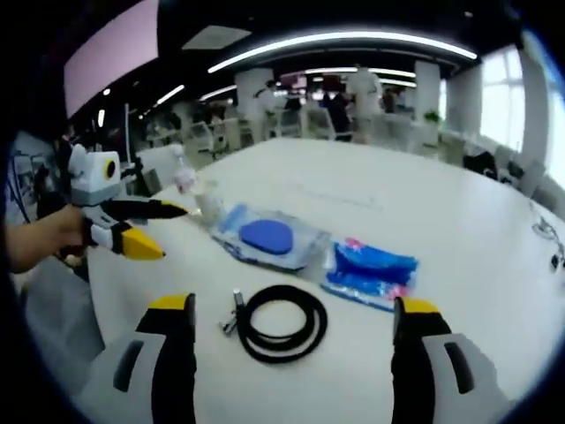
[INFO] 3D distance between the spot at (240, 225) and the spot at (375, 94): 246.5 centimeters.
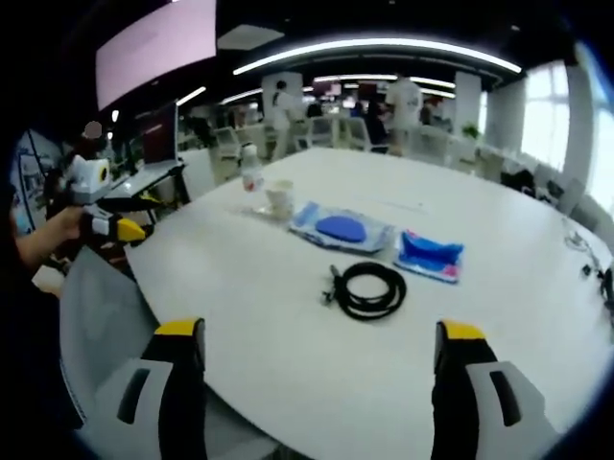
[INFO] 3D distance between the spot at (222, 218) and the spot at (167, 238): 17.3 centimeters.
